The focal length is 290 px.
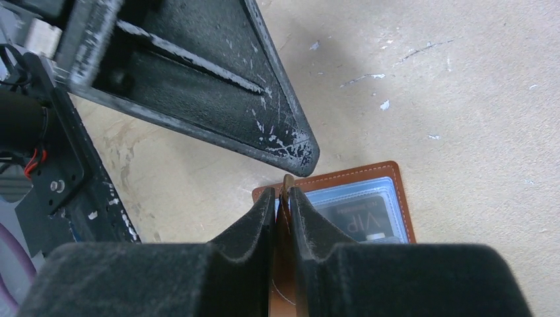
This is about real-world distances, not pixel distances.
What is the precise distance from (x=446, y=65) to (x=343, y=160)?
0.292ft

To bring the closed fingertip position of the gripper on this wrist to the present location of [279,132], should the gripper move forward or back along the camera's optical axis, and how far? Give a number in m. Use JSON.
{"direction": "back", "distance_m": 0.041}

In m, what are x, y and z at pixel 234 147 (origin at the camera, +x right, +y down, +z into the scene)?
(-0.018, -0.006, 0.105)

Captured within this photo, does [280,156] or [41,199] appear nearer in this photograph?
[280,156]

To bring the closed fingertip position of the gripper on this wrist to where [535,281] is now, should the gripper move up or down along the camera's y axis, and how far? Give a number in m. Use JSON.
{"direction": "down", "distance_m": 0.049}

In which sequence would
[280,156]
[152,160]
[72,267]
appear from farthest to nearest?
[152,160] > [280,156] > [72,267]

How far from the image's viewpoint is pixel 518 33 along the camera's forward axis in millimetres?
169

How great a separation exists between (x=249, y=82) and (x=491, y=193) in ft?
0.503

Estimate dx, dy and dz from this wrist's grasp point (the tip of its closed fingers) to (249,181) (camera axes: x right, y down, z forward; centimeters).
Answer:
(-2.6, -0.1, 7.5)

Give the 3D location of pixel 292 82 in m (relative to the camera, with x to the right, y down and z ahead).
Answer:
(0.006, -0.062, 0.220)

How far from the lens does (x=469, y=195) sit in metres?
0.169

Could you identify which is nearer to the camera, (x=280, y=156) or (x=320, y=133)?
(x=280, y=156)

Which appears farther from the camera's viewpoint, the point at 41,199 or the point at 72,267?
the point at 41,199

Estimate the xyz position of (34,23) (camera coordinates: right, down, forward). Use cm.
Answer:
(-6.9, -3.8, 7.8)

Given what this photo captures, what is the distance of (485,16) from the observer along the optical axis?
0.578 feet

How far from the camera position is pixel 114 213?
27.2 centimetres

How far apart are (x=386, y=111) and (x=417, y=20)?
0.065m

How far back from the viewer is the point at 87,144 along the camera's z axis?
0.297m

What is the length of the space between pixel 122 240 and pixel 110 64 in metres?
0.225

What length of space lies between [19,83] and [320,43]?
0.360 metres

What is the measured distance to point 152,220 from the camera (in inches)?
10.09

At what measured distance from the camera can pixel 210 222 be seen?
0.766 ft

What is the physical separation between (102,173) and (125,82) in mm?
234

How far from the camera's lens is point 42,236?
0.299 meters

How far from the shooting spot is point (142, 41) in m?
0.091

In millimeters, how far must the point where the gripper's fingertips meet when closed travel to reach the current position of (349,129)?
78

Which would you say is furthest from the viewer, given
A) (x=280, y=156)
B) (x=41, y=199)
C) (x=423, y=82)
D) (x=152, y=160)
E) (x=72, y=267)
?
(x=41, y=199)
